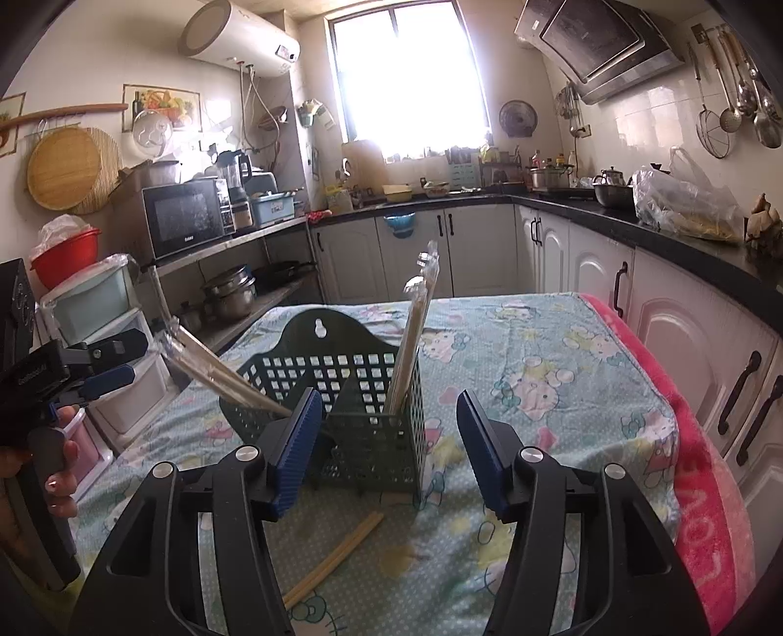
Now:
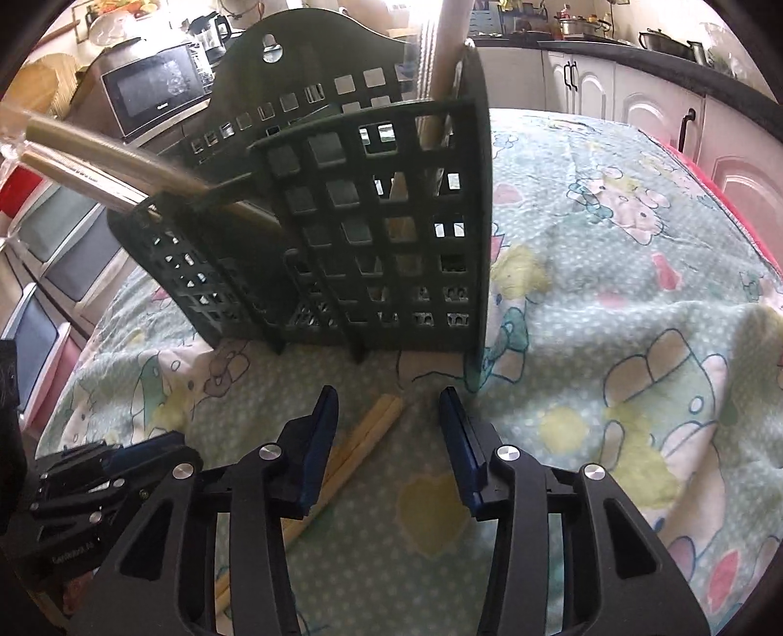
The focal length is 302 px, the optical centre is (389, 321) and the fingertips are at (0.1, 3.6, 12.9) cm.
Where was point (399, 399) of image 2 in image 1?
[381, 513]
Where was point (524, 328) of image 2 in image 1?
[442, 481]
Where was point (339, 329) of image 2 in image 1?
[352, 480]
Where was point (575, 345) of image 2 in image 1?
[468, 488]
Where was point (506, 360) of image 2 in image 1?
[433, 496]
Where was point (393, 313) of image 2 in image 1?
[378, 475]
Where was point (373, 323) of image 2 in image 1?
[368, 478]
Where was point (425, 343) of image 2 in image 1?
[393, 489]
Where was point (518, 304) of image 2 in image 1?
[441, 470]
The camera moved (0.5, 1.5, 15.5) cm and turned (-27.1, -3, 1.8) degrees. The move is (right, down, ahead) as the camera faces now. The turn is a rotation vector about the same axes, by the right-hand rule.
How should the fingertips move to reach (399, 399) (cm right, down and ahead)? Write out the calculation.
In image 1: (381, 513)
Lens distortion: too large to triangulate
Depth by eye: about 12.2 cm
Right of the camera = (x - centre x) * depth / focal length = (399 - 389) * 12.2 / 302 = 0.4 cm
Down from the camera = (y - centre y) * depth / focal length = (399 - 321) * 12.2 / 302 = 3.2 cm
Offset = (right, down, depth) - fingertips = (0.4, 3.2, 12.2) - (0.1, 3.6, 12.9) = (0.3, -0.4, -0.7) cm
Would closing now pinch that exact spot? yes
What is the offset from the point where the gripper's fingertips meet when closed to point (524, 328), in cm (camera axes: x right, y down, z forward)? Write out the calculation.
In image 1: (442, 481)
Lens distortion: large, but it mostly cancels out here
Corrected for the turn = (442, 481) rotated by (27.1, 3, -1.8) degrees = (454, 324)
Parallax in x = 454 - 524 = -70 px
Pixels from centre = 454 - 389 = 65 px
Depth = (focal length * move right - pixels from centre * move ahead) / parallax = (302 * 0.5 - 65 * 15.5) / (-70) = (151 - 1007.5) / (-70) = -856.5 / (-70) = 12.2 cm
Right of the camera: about 5.9 cm
Down from the camera: about 0.3 cm
Offset = (right, down, depth) - fingertips = (5.9, 0.3, 12.2) - (0.1, 3.6, 12.9) = (5.8, -3.3, -0.7) cm
Would closing now pinch that exact spot? no
